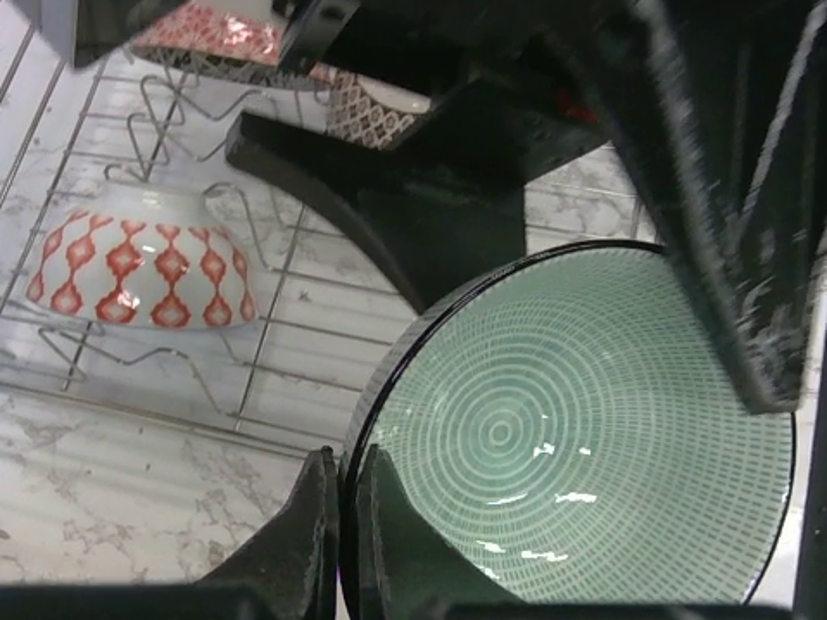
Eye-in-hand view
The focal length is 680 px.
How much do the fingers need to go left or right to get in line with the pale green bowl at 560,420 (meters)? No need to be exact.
0.05 meters to the right
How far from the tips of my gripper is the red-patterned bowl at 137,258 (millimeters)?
approx. 192 millimeters
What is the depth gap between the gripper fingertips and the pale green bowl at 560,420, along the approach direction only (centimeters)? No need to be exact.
approx. 2 centimeters
